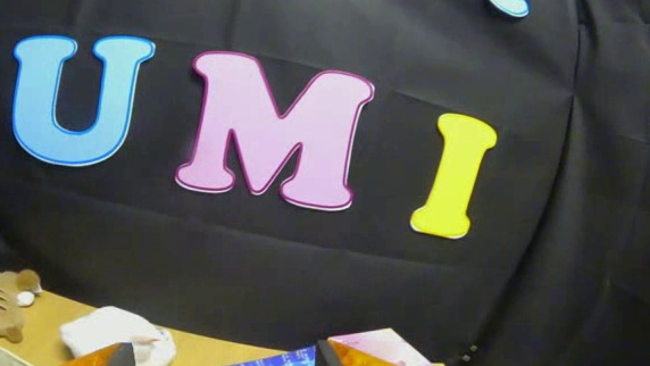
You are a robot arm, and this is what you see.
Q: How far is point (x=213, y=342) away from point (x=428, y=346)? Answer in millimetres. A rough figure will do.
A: around 591 millimetres
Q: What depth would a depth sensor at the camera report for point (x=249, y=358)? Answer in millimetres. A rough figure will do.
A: around 625 millimetres
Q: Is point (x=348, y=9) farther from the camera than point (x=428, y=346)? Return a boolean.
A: false
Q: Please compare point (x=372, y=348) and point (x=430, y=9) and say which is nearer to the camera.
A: point (x=372, y=348)
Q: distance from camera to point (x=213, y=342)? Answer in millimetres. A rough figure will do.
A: around 651 millimetres
